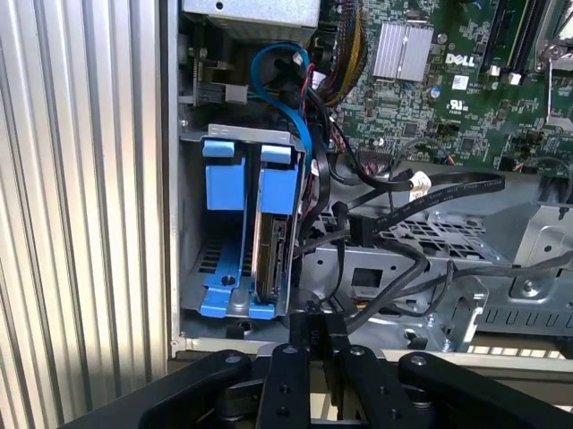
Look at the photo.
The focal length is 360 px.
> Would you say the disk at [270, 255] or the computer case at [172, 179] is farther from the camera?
The disk
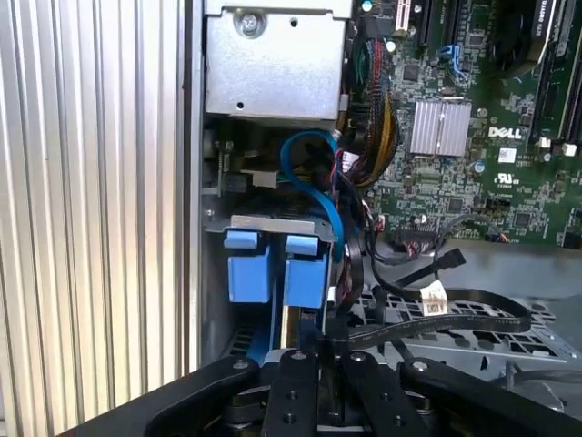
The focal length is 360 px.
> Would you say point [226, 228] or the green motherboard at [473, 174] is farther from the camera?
The green motherboard at [473, 174]
